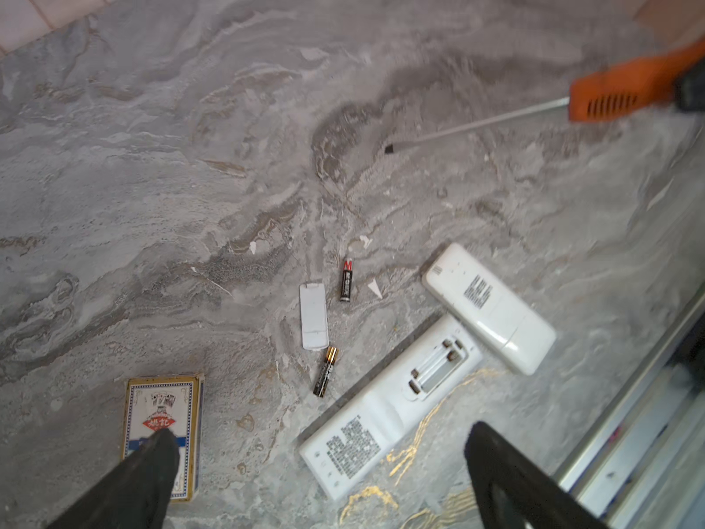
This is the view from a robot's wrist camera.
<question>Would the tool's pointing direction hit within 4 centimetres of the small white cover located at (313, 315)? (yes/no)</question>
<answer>No</answer>
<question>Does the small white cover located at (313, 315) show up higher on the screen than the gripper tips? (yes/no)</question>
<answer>Yes</answer>
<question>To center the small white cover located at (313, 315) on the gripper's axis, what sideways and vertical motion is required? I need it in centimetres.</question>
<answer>0.4 centimetres left / 7.8 centimetres down</answer>
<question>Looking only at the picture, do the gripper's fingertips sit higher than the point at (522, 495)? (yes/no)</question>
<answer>Yes</answer>
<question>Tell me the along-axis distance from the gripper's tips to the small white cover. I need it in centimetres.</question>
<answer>18.1 centimetres</answer>
